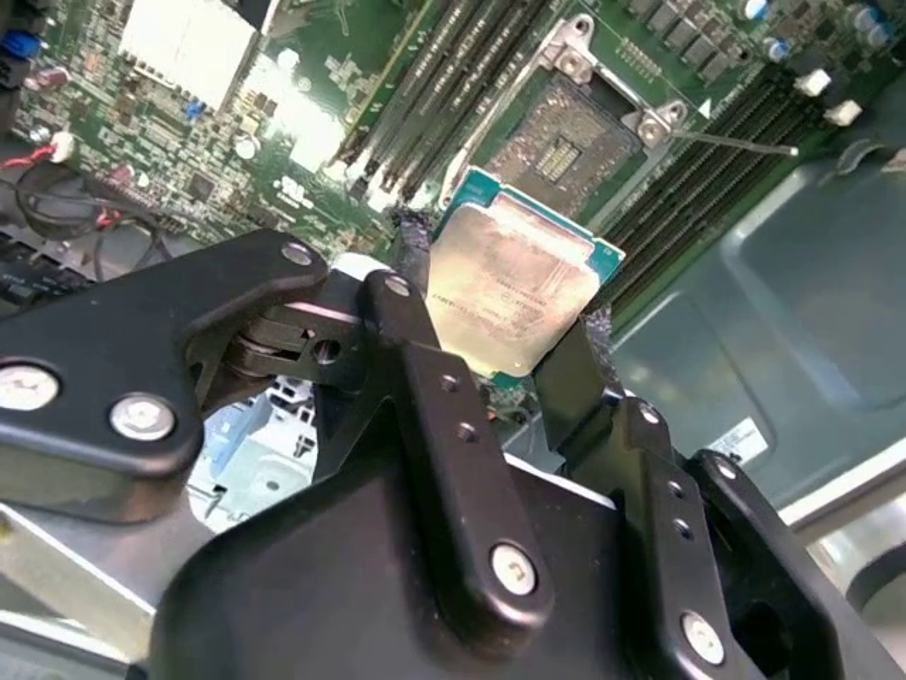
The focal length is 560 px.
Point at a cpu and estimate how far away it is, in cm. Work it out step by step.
Position in the image: (523, 271)
Edges: (434, 242), (571, 324)
Size in pixels = sqrt((571 - 434)^2 + (324 - 242)^2) = 160 px
Physical size ≈ 4.2 cm
Distance from the camera = focal length * physical size / size in pixels = 560 * 4.2 / 160 = 14.7 cm
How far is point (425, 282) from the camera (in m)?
0.126
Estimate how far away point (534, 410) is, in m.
0.342
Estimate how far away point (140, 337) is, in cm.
7.0
